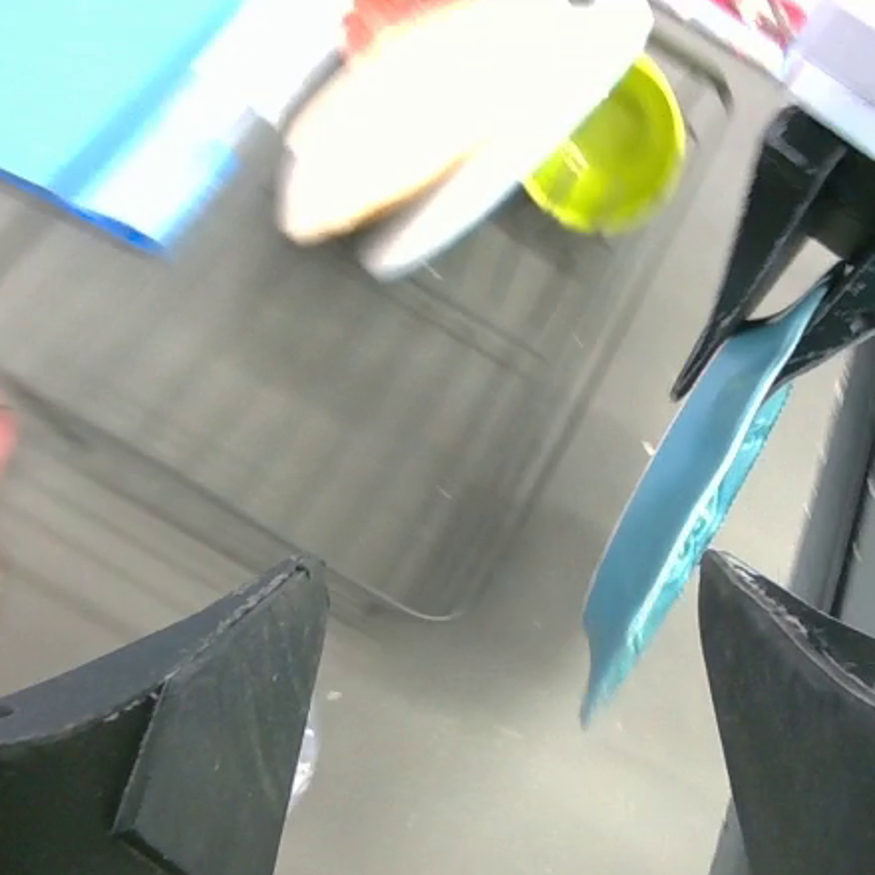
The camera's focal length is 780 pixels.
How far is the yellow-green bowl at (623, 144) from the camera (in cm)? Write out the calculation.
Physical size ≈ 10.3 cm
Opposite edges: (562, 226), (677, 102)
Size in the image = √((677 - 562)² + (226 - 102)²) = 169 px
Distance = focal length · physical size / size in the image = 780 · 10.3 / 169 = 47.5 cm
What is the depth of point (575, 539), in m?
0.47
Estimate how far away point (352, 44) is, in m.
0.46
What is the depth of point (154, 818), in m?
0.08
